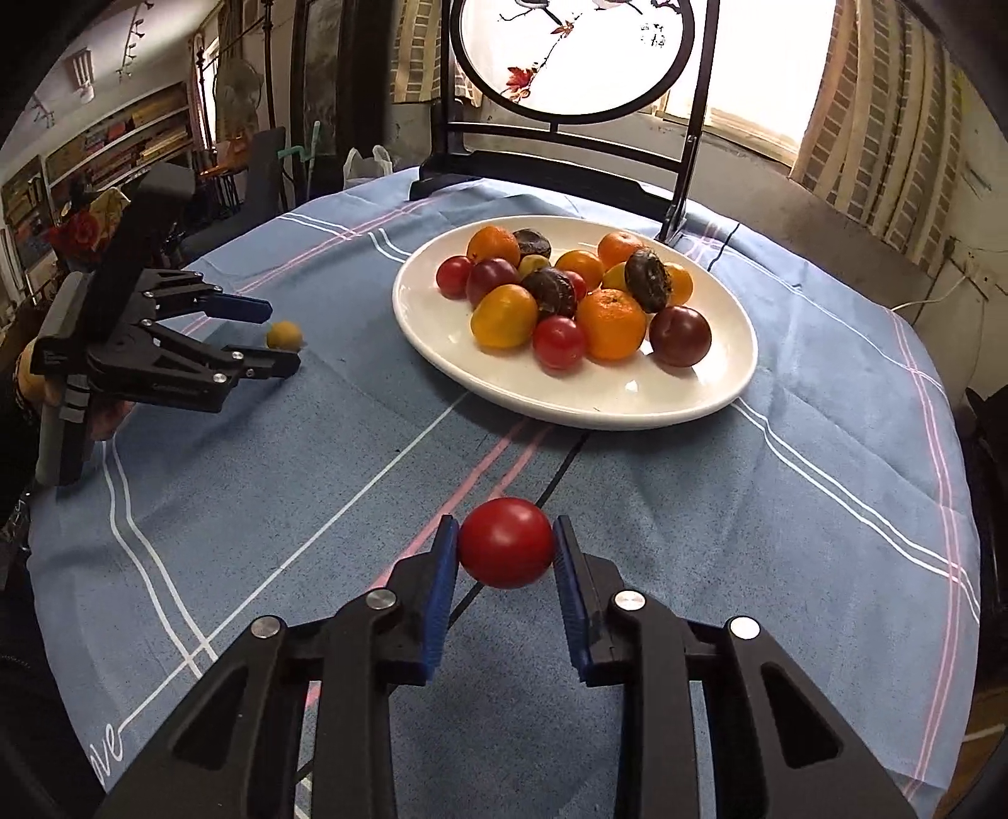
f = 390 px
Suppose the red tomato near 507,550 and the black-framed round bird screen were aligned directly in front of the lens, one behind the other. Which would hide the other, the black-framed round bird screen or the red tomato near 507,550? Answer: the red tomato
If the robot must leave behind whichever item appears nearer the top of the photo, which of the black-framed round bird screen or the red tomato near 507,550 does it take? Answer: the red tomato
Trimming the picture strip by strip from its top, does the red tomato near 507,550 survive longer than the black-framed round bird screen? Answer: yes
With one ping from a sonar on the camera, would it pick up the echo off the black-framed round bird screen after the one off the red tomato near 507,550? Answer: yes
